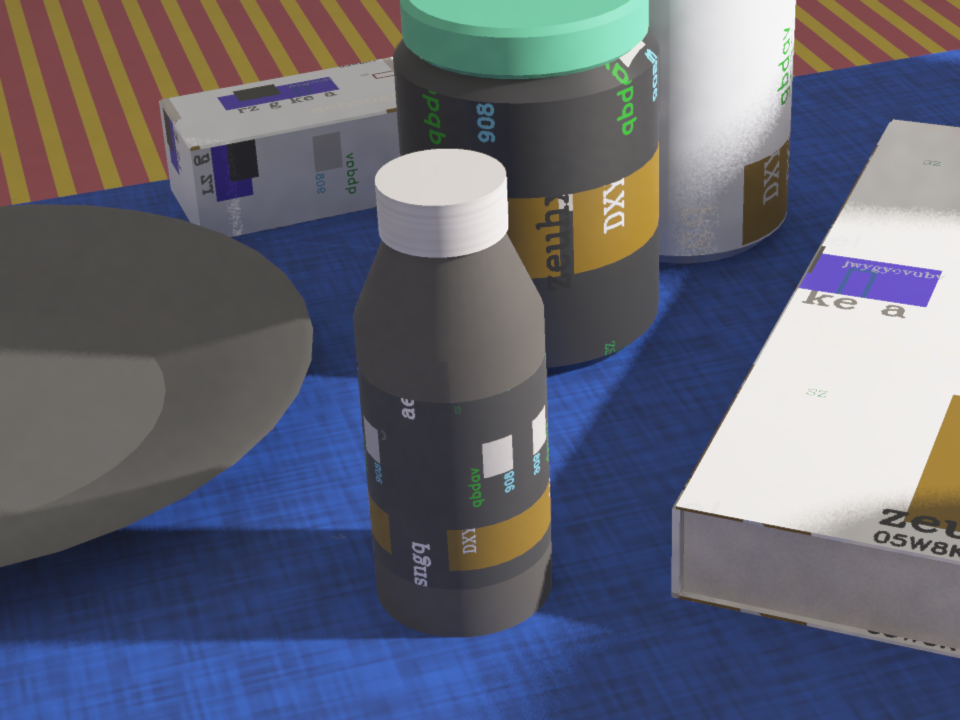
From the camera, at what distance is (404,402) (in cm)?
46.2

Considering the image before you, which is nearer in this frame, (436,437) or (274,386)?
(436,437)

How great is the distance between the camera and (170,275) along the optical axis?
2.093ft

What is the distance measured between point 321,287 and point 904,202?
0.189 m

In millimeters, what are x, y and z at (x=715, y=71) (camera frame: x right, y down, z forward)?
(73, -89, 617)

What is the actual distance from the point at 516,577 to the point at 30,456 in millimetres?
159

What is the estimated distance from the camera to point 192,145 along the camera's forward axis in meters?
0.668

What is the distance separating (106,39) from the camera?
2830 mm

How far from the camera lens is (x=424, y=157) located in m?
0.464

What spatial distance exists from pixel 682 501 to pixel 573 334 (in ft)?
0.355

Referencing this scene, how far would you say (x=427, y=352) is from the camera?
0.453m

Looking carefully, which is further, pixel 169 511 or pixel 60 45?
pixel 60 45

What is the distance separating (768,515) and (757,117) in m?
0.188

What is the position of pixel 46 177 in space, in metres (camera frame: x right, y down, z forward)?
(-0.531, -0.224, 2.440)

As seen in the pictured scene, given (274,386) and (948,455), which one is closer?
(948,455)

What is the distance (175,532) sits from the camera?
1.766 ft

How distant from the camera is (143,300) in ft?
2.078

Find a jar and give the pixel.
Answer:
[553,147]
